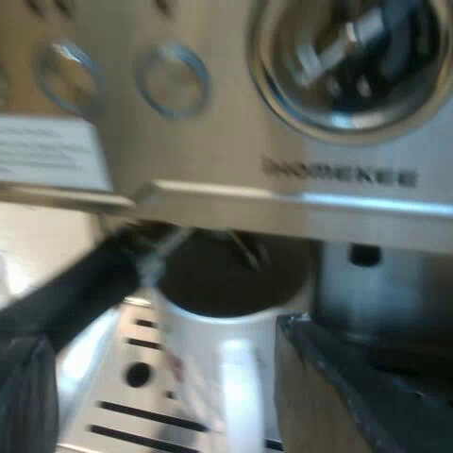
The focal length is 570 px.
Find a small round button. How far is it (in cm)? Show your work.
Pixel: (173, 77)
Endpoints: (157, 48), (191, 116)
Size in pixels = sqrt((191 - 157)^2 + (116 - 48)^2) = 76 px
Actual size: about 2.1 cm
Distance from the camera = focal length * actual size / size in pixels = 570 * 2.1 / 76 = 15.8 cm
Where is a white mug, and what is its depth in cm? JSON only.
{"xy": [219, 358], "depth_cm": 26.8}
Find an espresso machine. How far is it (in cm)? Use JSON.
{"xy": [290, 118], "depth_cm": 15.1}
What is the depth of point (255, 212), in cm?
17.6
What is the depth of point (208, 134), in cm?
16.2
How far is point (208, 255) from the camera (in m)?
0.273
